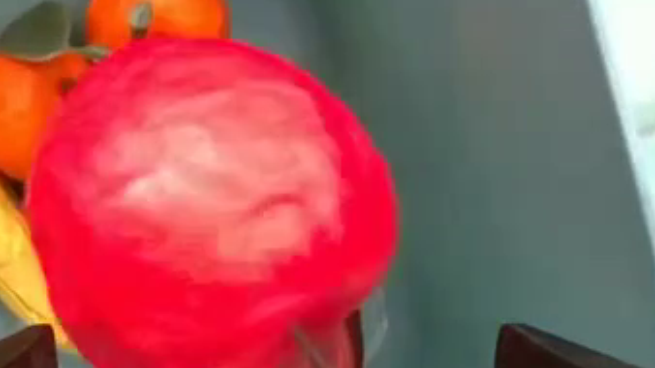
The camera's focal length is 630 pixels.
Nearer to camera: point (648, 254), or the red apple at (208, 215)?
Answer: It's the red apple at (208, 215).
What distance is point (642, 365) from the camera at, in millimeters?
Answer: Close to 134 millimeters.
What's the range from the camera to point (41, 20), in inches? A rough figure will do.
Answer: Close to 7 inches.
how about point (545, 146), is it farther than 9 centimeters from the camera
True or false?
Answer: True
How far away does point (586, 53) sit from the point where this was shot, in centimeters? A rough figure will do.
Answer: It's about 12 centimeters away.
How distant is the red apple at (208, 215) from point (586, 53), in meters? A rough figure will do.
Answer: Somewhere around 0.07 meters.
